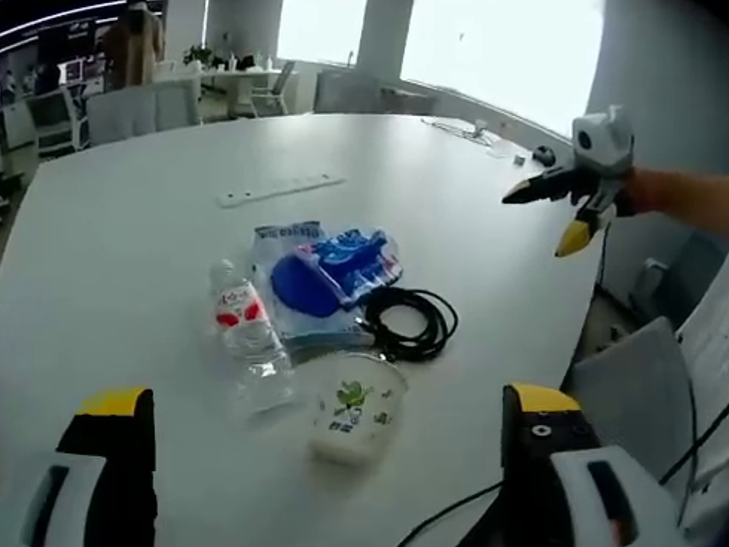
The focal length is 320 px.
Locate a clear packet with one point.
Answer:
(290, 324)

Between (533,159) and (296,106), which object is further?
(296,106)

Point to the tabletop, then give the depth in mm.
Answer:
[127, 228], 402 mm

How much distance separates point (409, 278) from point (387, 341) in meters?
0.139

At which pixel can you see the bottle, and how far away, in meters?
(244,330), 0.258 meters

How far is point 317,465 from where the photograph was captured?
0.748 ft

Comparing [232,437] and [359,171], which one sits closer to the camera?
[232,437]

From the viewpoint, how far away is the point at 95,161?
573 millimetres

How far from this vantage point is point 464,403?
30.5 centimetres

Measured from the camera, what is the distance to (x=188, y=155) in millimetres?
665

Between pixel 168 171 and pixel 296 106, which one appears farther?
pixel 296 106

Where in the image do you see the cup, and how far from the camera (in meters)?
(356, 409), 0.222 meters

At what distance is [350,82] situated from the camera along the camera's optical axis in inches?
80.86

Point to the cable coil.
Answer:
(406,321)

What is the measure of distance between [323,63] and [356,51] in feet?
1.856

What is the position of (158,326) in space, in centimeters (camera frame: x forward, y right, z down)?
(29.1, -22.7, 6.3)

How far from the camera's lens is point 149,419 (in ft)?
0.258

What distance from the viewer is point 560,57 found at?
1581 mm

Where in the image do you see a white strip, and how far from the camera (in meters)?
(280, 189), 0.588 meters

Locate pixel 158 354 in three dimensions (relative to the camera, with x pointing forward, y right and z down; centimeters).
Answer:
(26.5, -21.0, 8.8)

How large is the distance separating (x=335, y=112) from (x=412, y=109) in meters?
0.660

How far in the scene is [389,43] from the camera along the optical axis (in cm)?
247.3

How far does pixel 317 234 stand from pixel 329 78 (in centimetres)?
211.2
